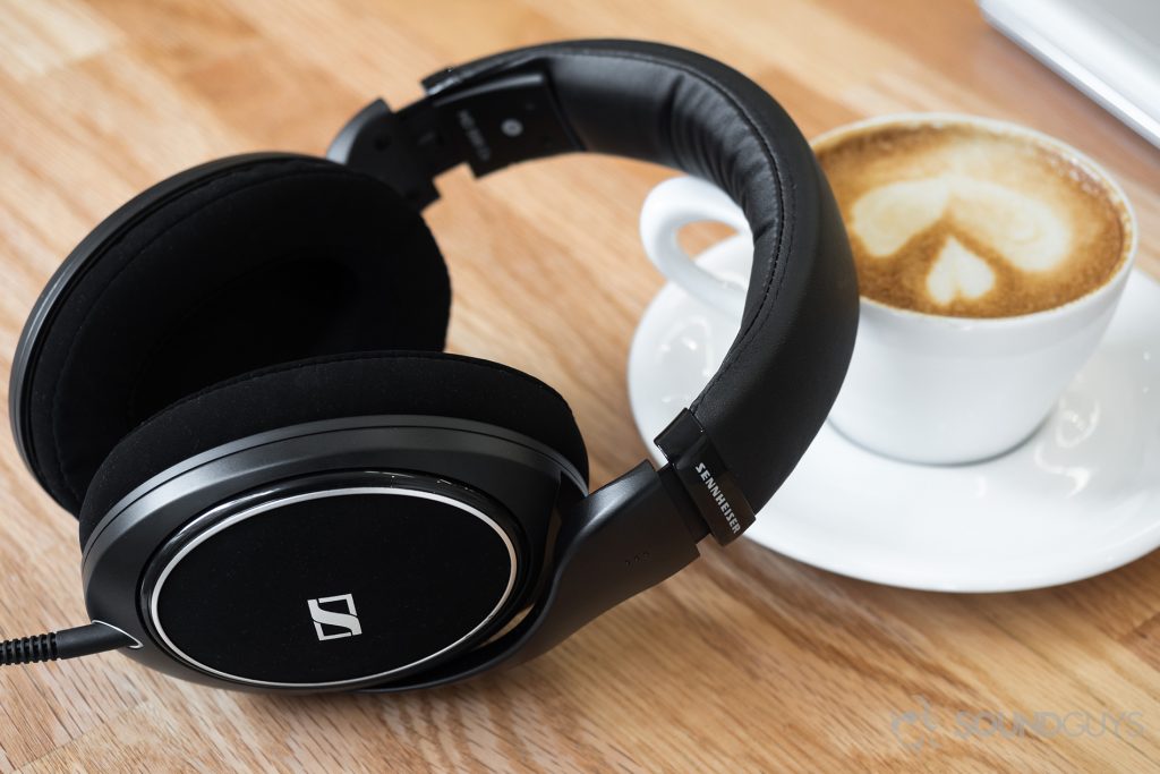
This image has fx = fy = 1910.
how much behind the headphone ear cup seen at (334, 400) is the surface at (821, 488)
How much farther the surface at (821, 488) is than the headphone ear cup seen at (334, 400) from the camera: 0.090 m.

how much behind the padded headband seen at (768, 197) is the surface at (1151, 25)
How much farther the surface at (1151, 25) is than the padded headband seen at (768, 197) from the camera: 0.127 m.

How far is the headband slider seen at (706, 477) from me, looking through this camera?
From where the picture was taken, the headband slider seen at (706, 477) is about 0.399 m away.

